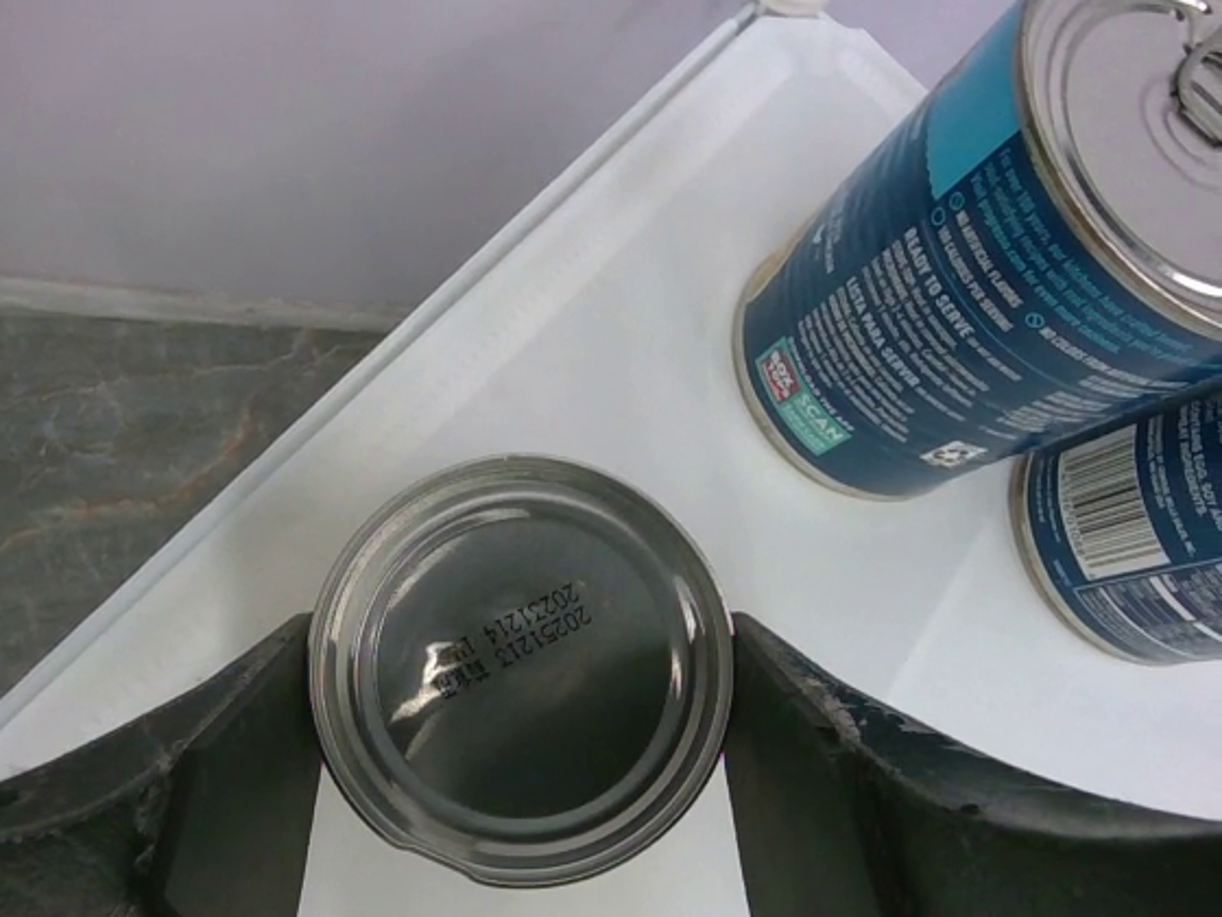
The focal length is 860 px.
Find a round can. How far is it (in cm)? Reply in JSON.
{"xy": [1000, 291], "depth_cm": 15.8}
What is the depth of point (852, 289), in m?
0.190
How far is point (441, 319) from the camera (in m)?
0.215
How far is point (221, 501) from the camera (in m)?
0.192
